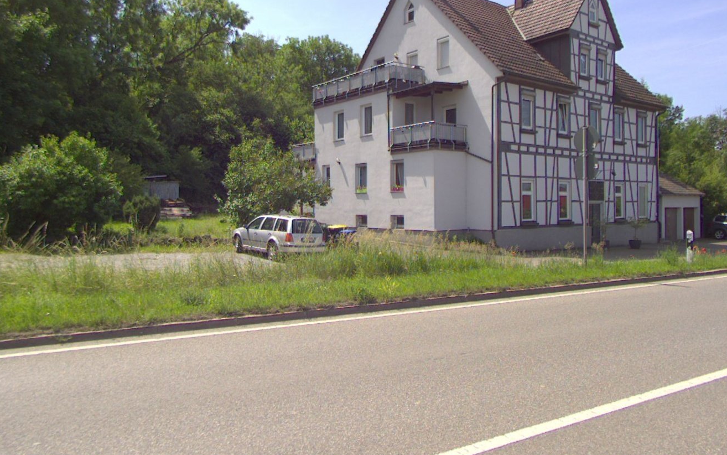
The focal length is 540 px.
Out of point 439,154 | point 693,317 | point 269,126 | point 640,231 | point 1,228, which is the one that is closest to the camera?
point 693,317

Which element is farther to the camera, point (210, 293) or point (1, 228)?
point (1, 228)

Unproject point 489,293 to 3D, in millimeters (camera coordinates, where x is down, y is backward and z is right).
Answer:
(1067, -9511, 2103)

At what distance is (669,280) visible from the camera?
1208 centimetres

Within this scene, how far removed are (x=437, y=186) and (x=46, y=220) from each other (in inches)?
655

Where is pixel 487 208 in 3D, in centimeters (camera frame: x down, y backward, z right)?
(-88, -2615, 573)

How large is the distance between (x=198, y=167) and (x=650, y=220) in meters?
31.6

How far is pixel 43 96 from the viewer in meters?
31.1

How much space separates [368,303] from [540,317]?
2359mm

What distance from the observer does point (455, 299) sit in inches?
356

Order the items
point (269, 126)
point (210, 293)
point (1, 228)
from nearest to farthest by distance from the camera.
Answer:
point (210, 293) < point (1, 228) < point (269, 126)

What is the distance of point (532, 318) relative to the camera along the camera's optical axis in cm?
777

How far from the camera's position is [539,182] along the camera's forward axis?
28284 millimetres

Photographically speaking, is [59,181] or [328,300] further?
[59,181]

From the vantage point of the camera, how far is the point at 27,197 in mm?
16573

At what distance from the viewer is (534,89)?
2790 cm

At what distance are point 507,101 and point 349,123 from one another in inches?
329

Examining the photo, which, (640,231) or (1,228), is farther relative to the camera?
(640,231)

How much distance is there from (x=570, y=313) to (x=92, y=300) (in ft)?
21.2

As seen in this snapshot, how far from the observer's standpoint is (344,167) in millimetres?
30325

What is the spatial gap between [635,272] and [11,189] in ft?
59.9

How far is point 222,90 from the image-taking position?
5063 cm

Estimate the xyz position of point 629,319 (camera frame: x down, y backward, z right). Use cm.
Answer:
(119, -782, 356)
